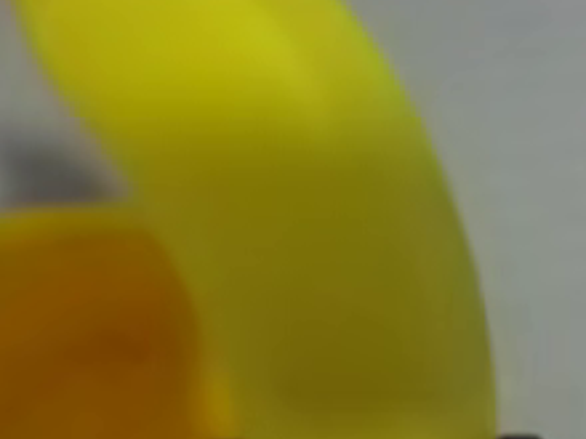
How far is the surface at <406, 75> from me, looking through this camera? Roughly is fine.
43 cm
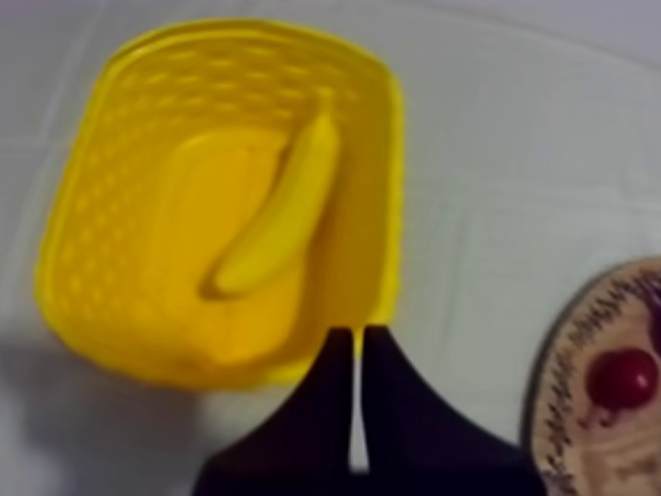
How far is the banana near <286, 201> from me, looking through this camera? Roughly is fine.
37 cm
